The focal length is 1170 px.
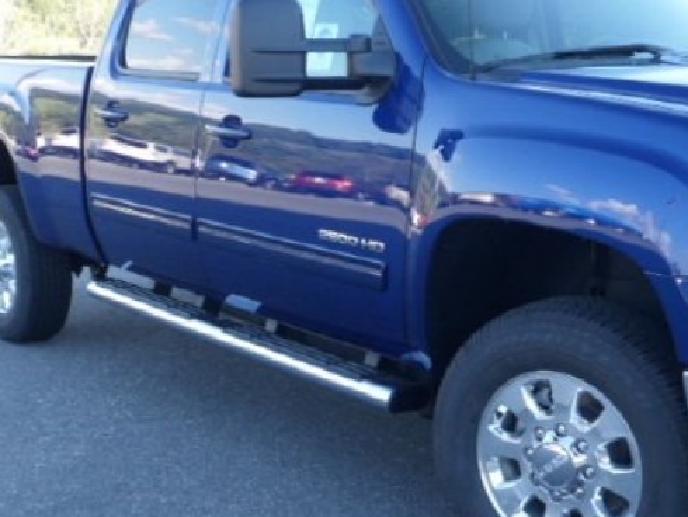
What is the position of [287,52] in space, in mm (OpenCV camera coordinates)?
(-165, -601, 3442)

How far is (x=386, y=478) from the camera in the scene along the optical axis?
14.1 ft

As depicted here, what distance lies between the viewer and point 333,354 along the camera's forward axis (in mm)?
4174

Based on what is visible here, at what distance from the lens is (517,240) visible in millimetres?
3547

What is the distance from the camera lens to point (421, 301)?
3549 mm

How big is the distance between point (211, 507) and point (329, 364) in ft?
2.08

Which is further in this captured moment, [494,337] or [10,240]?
[10,240]

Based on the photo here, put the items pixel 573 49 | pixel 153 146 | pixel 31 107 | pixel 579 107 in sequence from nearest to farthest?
pixel 579 107 < pixel 573 49 < pixel 153 146 < pixel 31 107

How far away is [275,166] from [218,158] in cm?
39

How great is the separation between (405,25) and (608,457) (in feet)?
4.89

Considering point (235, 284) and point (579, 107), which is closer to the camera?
point (579, 107)

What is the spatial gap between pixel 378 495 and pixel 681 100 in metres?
1.83

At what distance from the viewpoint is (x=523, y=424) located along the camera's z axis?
10.7 ft

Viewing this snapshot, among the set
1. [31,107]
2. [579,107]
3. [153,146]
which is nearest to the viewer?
[579,107]

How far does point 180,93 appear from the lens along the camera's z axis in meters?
4.57

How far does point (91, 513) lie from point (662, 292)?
6.97 ft

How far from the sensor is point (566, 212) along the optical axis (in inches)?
119

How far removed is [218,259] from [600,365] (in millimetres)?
1887

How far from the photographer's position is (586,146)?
9.81 ft

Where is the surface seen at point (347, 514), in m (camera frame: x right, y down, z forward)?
(0.01, 0.87, 3.93)

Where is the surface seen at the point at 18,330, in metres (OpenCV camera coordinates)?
(-1.71, 0.38, 6.23)

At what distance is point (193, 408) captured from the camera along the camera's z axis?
5.16m

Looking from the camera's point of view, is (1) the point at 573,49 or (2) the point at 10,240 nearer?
(1) the point at 573,49
